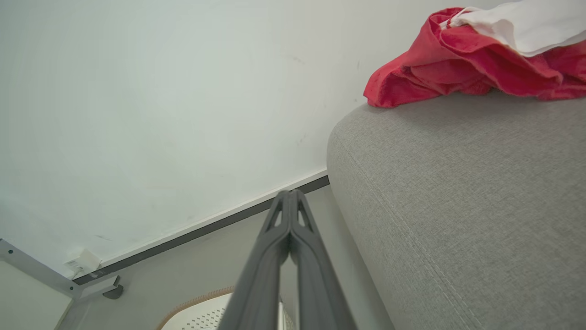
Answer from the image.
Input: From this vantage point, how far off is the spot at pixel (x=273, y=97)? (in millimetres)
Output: 631 mm
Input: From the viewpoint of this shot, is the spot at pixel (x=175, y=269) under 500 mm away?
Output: no
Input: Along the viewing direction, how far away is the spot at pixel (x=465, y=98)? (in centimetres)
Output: 27.7 cm
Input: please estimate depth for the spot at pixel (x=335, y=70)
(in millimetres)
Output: 613 mm
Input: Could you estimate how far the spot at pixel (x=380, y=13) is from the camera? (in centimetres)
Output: 54.7 cm
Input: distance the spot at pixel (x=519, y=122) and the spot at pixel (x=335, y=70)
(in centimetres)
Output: 48.3 cm
